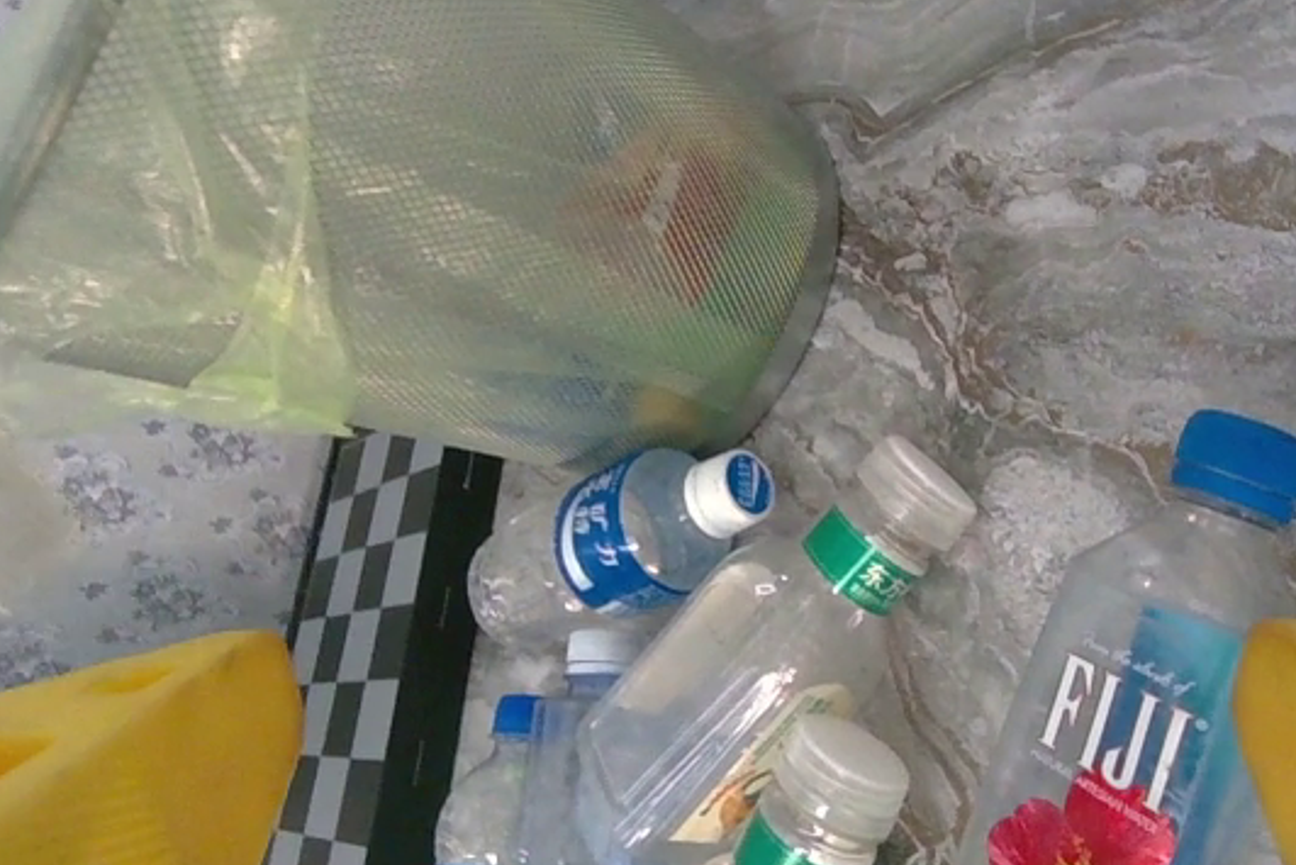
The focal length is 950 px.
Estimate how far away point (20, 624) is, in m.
0.62
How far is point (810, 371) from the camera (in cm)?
41.5
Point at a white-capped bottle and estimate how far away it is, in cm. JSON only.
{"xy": [773, 642], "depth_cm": 31.2}
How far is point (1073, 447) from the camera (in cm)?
31.3
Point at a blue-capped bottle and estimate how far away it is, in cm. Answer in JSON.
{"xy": [639, 532], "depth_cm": 37.3}
